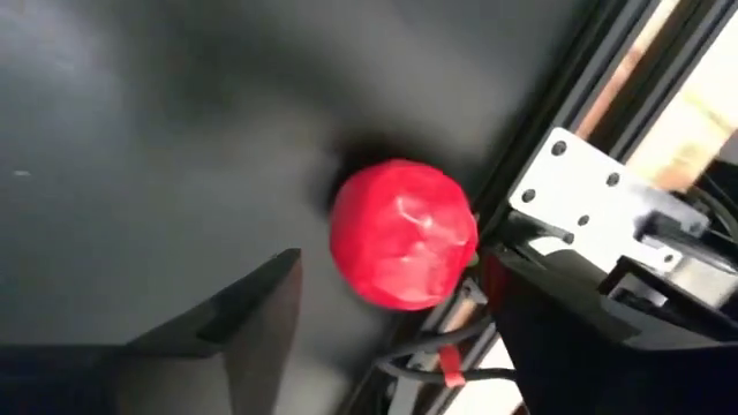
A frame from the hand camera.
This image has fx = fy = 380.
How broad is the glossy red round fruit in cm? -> 7 cm.
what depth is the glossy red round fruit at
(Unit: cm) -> 16 cm.
